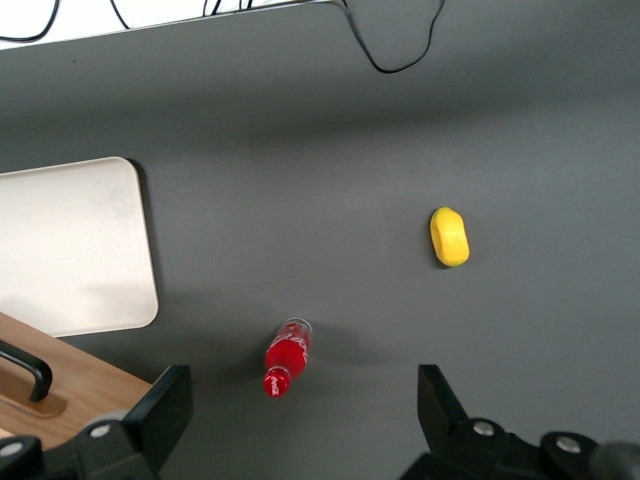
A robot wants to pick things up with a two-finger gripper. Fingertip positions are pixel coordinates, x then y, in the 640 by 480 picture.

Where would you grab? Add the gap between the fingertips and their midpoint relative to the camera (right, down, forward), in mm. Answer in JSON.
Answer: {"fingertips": [[426, 241], [466, 231]], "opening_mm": 60, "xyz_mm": [177, -6, 561]}

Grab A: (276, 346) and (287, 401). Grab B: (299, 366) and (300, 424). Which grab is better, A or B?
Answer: A

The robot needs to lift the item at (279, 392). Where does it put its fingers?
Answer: [[253, 367], [303, 389]]

